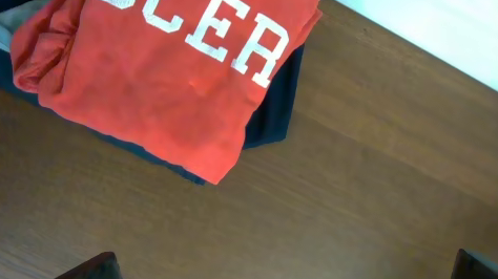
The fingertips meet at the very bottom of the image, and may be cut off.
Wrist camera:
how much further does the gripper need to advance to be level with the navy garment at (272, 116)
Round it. approx. 28 cm
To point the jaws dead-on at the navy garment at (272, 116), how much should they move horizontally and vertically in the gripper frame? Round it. left by 2 cm, down by 6 cm
